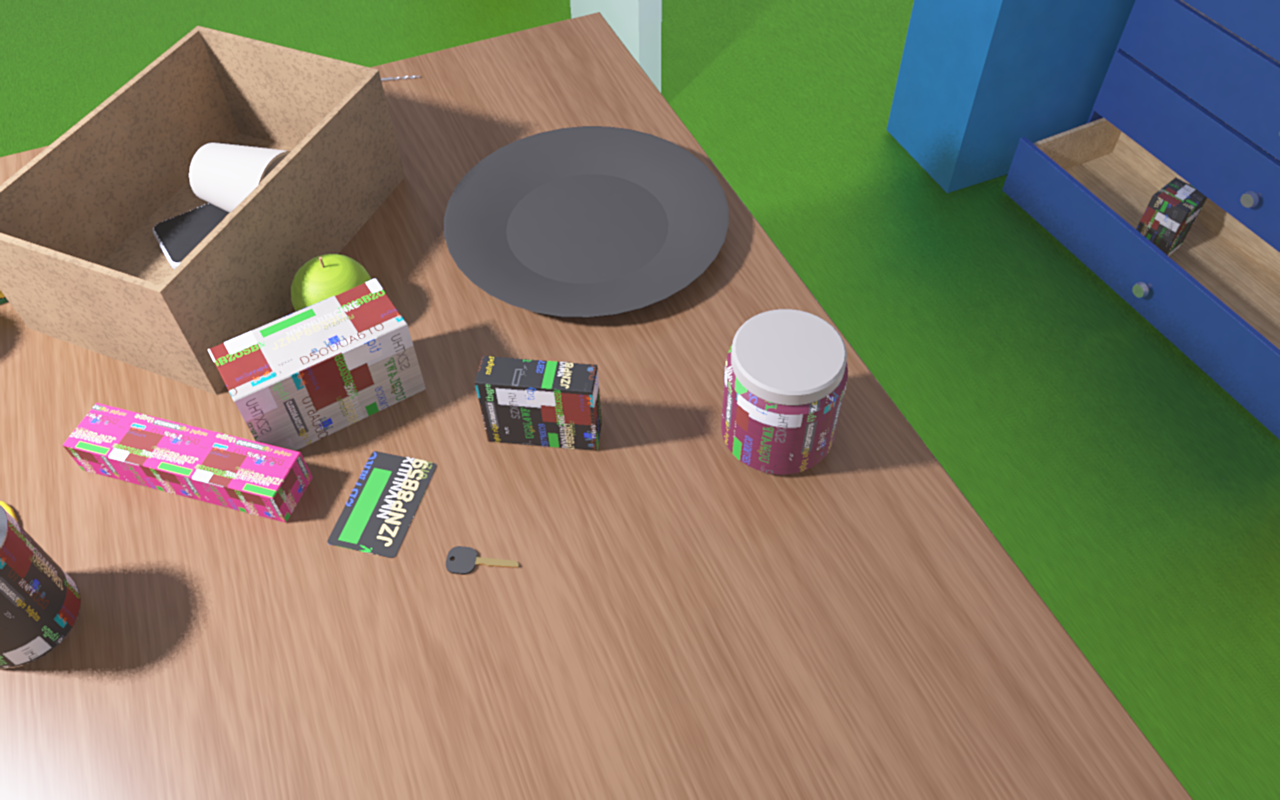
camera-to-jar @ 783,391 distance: 69 cm
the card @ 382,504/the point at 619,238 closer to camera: the card @ 382,504
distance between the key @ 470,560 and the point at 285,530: 14 cm
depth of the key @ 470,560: 72 cm
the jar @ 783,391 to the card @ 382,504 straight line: 31 cm
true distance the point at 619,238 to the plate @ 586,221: 4 cm
